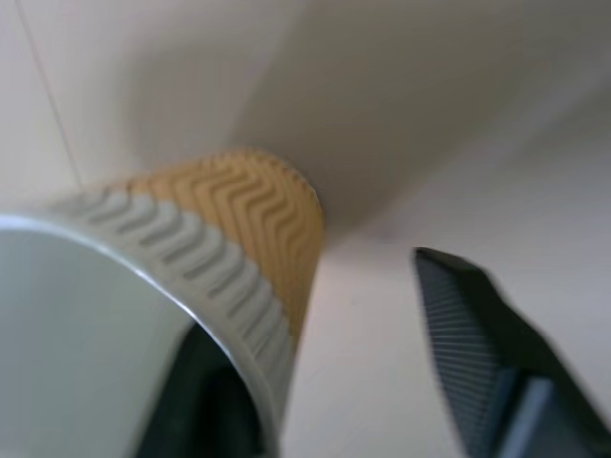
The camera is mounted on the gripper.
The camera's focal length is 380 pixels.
Input: The surface at <144, 70> vs the surface at <501, 162>, which is nearer the lens? Answer in a sentence.
Output: Of the two, the surface at <144, 70> and the surface at <501, 162>, the one nearest the camera is the surface at <501, 162>.
Input: Say the depth of the surface at <51, 155>. Round it. Tell me briefly.
Output: The surface at <51, 155> is at a depth of 8 inches.
Input: Determine whether the surface at <232, 281> is located at a distance greater than 2 inches from the camera. Return a boolean.
Output: True
Input: Depth of the surface at <176, 218> from the viewer? Round it. Tell me briefly.
Output: The depth of the surface at <176, 218> is 3 inches.
Input: hey which is further back, the surface at <388, 198> or the surface at <230, 264>
Answer in a sentence.
Output: Between the surface at <230, 264> and the surface at <388, 198>, the one that lies farther from the camera is the surface at <388, 198>.
Input: How far apart are the surface at <176, 218> and the surface at <501, 162> in real space, point to point? Round it. Answer in a sentence.
Output: Between the surface at <176, 218> and the surface at <501, 162>, the distance is 4 inches.
Input: Tell me the distance between the surface at <144, 70> and the surface at <232, 281>. Round it. Answer in a sentence.
Output: The segment joining the surface at <144, 70> and the surface at <232, 281> has a length of 4 inches.
